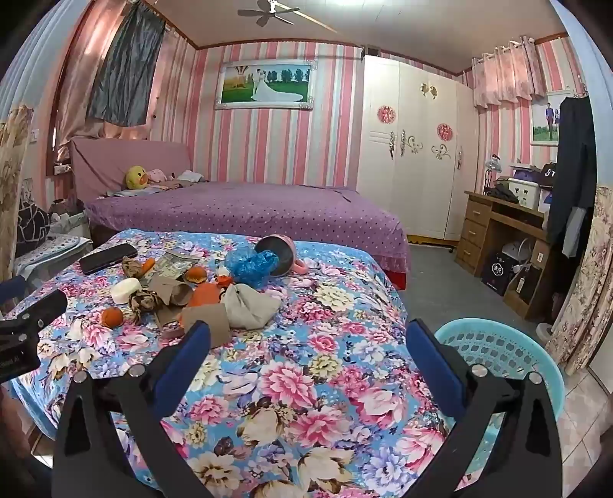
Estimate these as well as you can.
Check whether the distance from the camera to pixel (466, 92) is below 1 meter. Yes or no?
no
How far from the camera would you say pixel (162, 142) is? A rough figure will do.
2.2 meters
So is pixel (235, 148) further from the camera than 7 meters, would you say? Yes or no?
no
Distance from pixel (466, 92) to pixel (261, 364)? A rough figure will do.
3.5 meters
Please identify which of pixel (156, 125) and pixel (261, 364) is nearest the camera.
pixel (261, 364)
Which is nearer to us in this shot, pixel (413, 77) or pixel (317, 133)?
pixel (413, 77)
